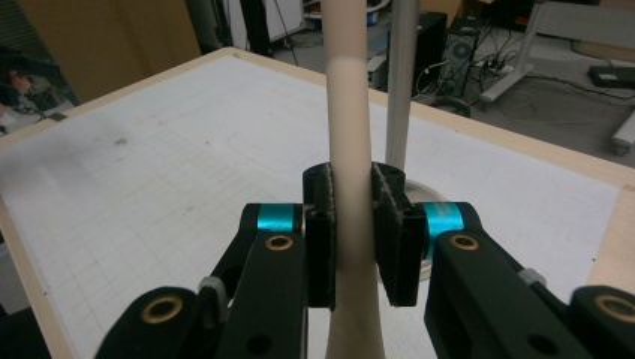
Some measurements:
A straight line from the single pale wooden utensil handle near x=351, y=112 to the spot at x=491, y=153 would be 40.0 cm long.
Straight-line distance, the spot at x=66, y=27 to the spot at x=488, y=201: 202.8 cm.
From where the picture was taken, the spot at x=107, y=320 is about 30.5 cm away.
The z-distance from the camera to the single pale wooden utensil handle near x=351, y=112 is 10.1 cm.
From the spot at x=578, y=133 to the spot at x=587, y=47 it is 93.4 cm.
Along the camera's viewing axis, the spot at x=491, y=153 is 43.3 cm out.
